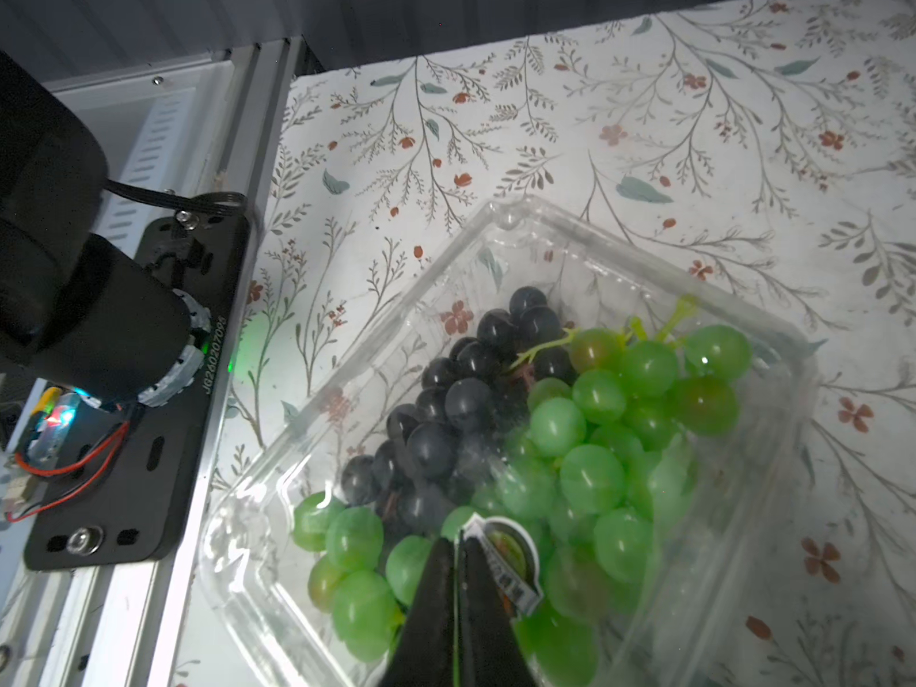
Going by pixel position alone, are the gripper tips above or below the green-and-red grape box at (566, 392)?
below
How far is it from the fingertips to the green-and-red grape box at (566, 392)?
67 millimeters
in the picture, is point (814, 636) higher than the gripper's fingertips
no
